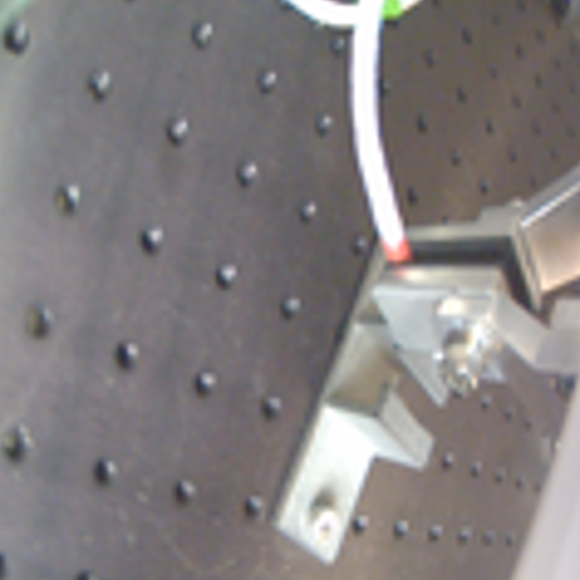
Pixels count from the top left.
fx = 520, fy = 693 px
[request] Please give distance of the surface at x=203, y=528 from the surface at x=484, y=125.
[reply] About 185 mm.
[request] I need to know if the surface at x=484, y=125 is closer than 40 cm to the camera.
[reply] yep
